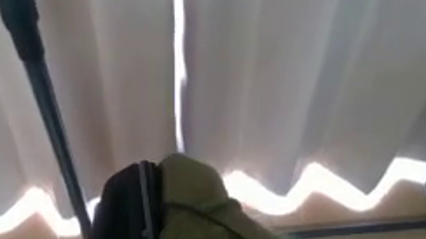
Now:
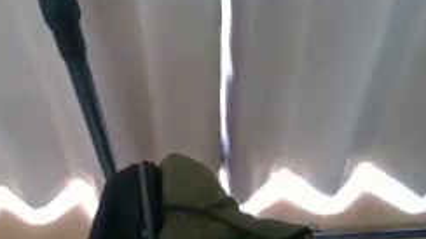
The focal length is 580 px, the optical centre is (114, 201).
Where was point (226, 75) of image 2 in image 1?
[179, 80]
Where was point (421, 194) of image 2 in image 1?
[366, 192]
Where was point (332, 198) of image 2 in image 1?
[284, 198]
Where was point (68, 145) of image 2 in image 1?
[25, 153]
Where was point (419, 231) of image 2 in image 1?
[365, 227]
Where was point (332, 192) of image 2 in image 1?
[283, 193]
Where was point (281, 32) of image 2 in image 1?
[232, 36]
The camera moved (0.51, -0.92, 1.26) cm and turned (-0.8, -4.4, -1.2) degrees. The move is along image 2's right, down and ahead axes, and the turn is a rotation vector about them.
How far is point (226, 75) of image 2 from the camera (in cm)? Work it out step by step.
Match in image 1: (179, 80)
Lens distortion: small
Without the rotation = (179, 80) rotated by (0.8, 4.4, 1.2) degrees = (228, 72)
Shift in y = 72 − 75 = -3 px, too small to triangulate
Estimated depth ≈ 85.9 cm
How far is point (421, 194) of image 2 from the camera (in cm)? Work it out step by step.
Match in image 1: (366, 192)
Lens distortion: small
Without the rotation = (366, 192) rotated by (0.8, 4.4, 1.2) degrees = (421, 189)
Shift in y = 189 − 194 = -5 px, too small to triangulate
Estimated depth ≈ 116.6 cm
